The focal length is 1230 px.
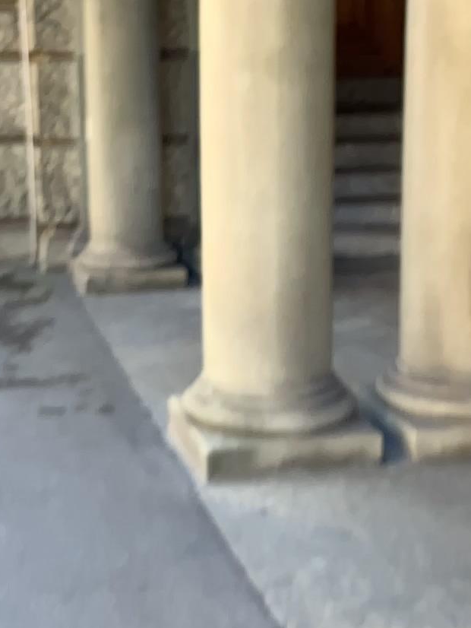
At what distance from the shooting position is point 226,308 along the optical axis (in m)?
3.89

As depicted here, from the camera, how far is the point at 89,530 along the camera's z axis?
3.50m

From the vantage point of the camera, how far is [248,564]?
3.24 meters

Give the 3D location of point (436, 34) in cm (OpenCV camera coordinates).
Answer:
(63, -88, 390)

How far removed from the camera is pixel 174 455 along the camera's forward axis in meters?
4.06

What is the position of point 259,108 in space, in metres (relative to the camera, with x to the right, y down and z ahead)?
(0.07, -0.62, 3.73)

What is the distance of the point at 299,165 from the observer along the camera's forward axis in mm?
3840

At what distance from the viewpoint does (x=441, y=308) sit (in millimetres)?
4104

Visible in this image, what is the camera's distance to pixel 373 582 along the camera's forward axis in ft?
10.3

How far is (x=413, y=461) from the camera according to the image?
396 centimetres

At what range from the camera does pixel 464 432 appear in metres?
4.01

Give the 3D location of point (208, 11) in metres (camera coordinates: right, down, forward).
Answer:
(-0.08, -0.91, 3.67)
